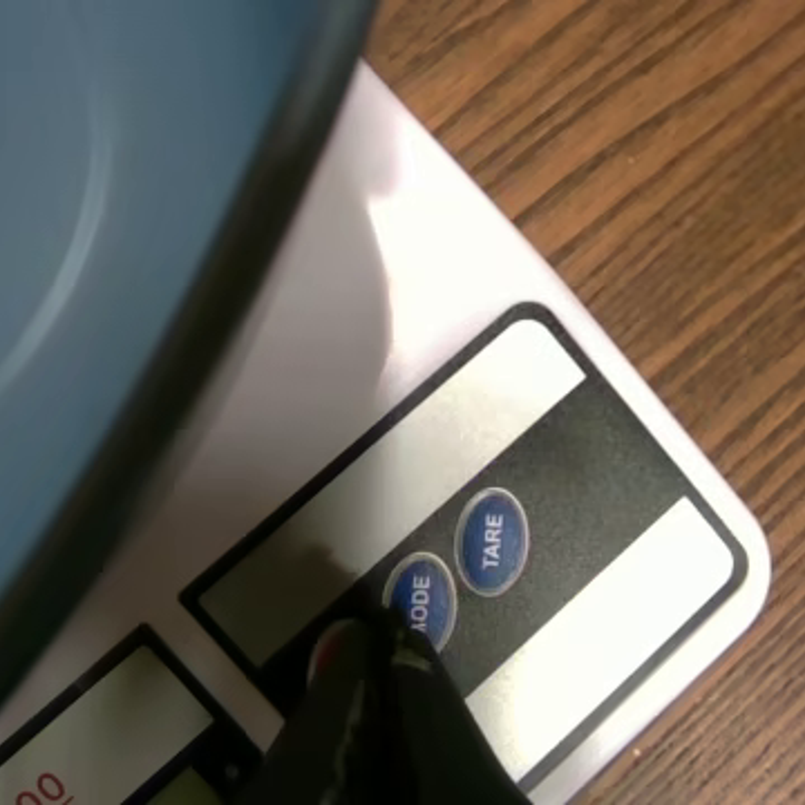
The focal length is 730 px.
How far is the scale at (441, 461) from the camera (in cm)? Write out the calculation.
Actual size: about 8.1 cm
Edges: (177, 448), (647, 722)
Apparent size = sqrt((647 - 177)^2 + (722 - 448)^2) = 544 px
Depth = focal length * actual size / apparent size = 730 * 8.1 / 544 = 10.9 cm
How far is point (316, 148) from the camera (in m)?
0.11
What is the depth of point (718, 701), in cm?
12.3
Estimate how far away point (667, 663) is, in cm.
11.0
